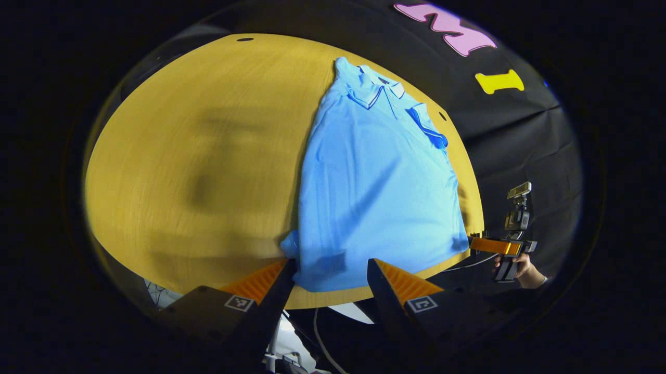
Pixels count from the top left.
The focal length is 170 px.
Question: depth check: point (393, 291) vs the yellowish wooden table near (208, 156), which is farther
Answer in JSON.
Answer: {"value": "yellowish wooden table near (208, 156)"}

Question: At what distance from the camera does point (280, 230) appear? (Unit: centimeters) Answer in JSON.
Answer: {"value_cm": 14.8}

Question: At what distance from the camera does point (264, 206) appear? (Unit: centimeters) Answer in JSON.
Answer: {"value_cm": 14.8}

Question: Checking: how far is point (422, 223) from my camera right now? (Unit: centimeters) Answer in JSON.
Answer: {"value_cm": 23.6}

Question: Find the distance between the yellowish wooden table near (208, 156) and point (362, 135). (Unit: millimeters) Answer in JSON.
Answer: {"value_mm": 208}

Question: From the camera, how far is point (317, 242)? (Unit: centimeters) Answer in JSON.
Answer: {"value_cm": 15.3}

